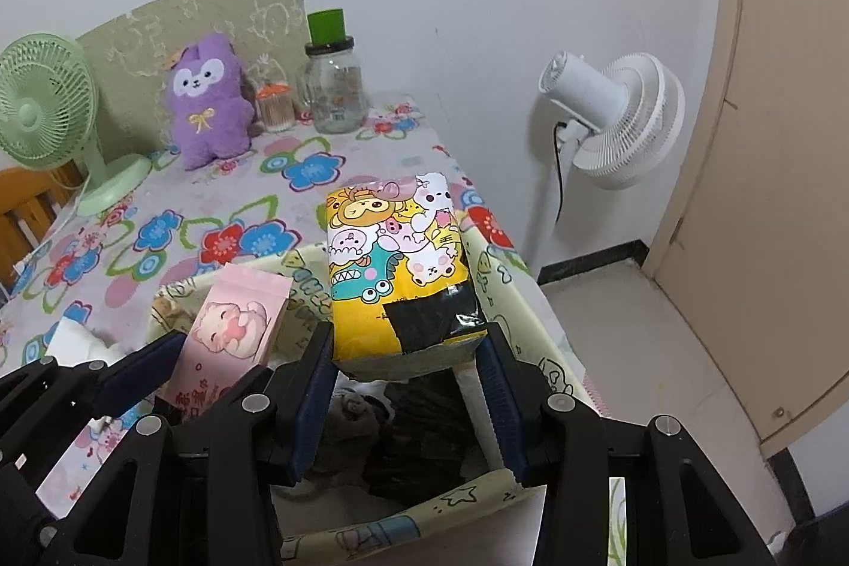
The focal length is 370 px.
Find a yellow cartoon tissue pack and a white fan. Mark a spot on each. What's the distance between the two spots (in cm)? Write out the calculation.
Yellow cartoon tissue pack: pixel (405, 310), depth ≈ 11.5 cm
White fan: pixel (625, 121), depth ≈ 55.2 cm
Gap in the image plane ≈ 45.2 cm
Depth gap = 55.2 - 11.5 = 43.7 cm
Total distance = √(gap in the image plane² + depth gap²) = √(45.2² + 43.7²) = 62.9 cm
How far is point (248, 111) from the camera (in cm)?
52.0
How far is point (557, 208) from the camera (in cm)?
97.6
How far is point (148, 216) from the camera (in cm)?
42.4
